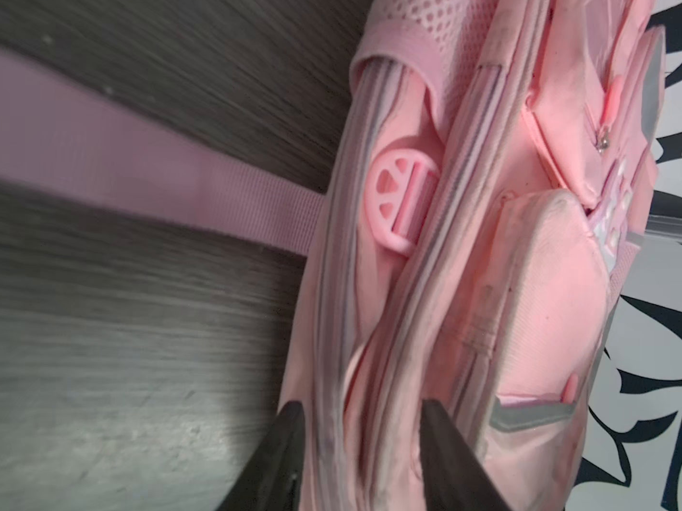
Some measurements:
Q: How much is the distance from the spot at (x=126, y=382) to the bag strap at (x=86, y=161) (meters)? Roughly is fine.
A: Approx. 0.07 m
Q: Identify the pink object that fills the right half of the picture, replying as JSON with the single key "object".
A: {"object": "backpack"}
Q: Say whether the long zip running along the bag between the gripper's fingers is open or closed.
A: The long zip is open, with its two edges apart.
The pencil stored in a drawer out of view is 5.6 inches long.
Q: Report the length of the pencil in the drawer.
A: The pencil in the drawer is 5.6 inches long.
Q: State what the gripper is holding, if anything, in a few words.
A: Nothing, its jaws are open
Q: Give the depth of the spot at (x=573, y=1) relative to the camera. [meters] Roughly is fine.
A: Approx. 0.11 m
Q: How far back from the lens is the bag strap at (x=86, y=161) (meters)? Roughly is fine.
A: Approx. 0.09 m
